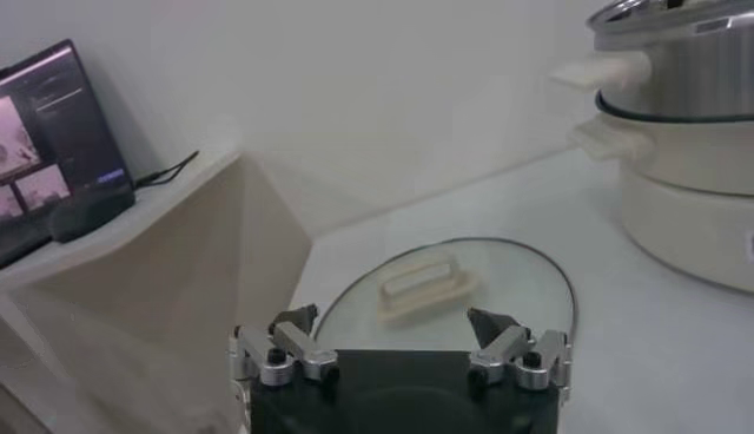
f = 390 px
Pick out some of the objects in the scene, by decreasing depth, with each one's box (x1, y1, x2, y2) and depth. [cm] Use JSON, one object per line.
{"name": "black cable", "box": [134, 151, 199, 190], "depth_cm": 65.2}
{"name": "black laptop", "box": [0, 40, 132, 268], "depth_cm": 63.4}
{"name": "black computer mouse", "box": [48, 185, 135, 243], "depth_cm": 43.7}
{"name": "glass pot lid", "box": [315, 238, 577, 351], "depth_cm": 38.6}
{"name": "white electric steamer pot", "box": [553, 0, 754, 291], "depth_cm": 25.6}

